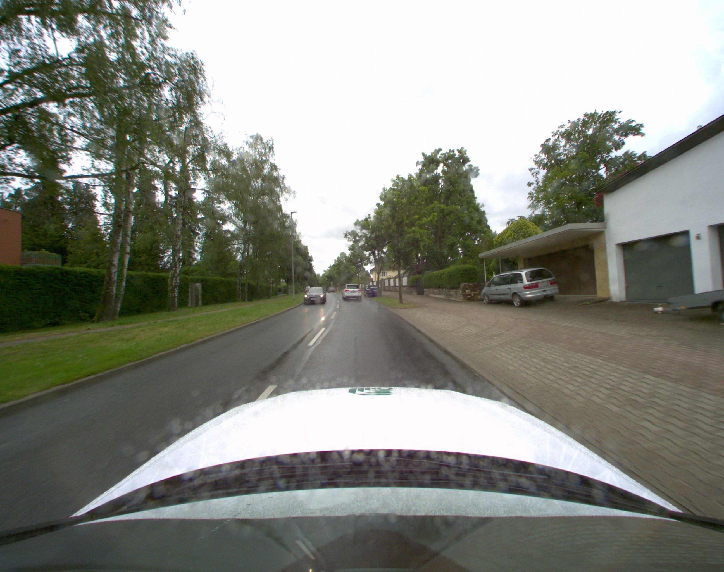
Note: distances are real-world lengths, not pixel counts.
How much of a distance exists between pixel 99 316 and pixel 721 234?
83.3 feet

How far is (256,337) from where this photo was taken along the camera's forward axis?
8321 mm

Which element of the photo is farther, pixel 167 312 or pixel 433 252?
pixel 433 252

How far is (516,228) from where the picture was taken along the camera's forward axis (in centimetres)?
1932

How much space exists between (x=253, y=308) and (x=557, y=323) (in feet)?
50.4

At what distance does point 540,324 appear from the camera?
305 inches

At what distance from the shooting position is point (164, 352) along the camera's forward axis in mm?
6312

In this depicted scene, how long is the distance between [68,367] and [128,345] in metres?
1.65

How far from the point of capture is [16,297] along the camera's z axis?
35.9 ft

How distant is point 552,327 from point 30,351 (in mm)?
12238

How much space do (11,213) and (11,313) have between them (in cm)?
1807

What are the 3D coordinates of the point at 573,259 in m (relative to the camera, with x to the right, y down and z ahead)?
(9.97, -1.16, 13.06)

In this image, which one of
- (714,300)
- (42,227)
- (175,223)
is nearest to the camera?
(714,300)

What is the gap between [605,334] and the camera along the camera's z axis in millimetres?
6089

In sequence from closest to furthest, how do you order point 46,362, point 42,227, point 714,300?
1. point 46,362
2. point 714,300
3. point 42,227

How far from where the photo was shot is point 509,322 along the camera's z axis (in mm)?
8458

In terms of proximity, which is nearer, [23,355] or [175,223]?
[23,355]

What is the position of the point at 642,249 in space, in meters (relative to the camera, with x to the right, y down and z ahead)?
(10.10, -1.25, 9.96)

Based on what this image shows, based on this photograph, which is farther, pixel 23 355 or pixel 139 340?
pixel 139 340

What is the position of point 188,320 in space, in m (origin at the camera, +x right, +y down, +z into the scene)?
(-7.26, 1.45, 11.01)

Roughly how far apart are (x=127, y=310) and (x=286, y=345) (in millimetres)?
15035

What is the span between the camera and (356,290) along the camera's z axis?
2615 cm

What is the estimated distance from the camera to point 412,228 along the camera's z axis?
16.8 meters
